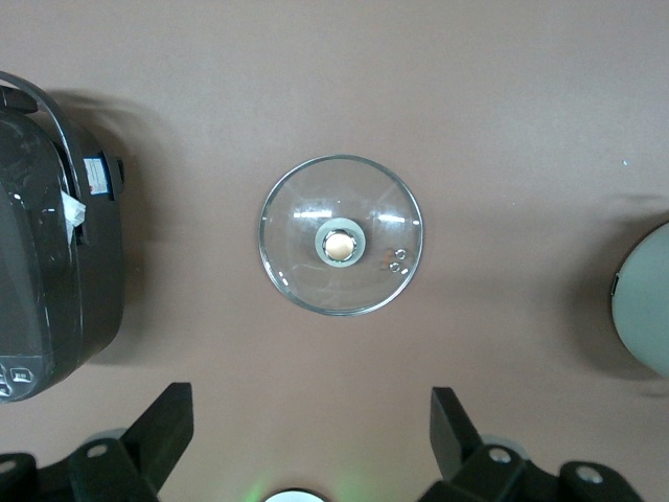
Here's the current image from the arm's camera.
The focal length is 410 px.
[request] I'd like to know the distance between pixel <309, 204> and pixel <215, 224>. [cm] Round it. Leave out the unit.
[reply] 14
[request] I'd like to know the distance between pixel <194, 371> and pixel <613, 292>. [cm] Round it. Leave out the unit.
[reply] 66
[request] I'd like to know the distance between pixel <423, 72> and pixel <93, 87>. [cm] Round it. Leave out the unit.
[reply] 46
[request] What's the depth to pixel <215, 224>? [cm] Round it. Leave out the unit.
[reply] 60
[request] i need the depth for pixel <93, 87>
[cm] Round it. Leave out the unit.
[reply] 56
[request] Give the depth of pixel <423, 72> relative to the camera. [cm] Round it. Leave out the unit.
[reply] 55
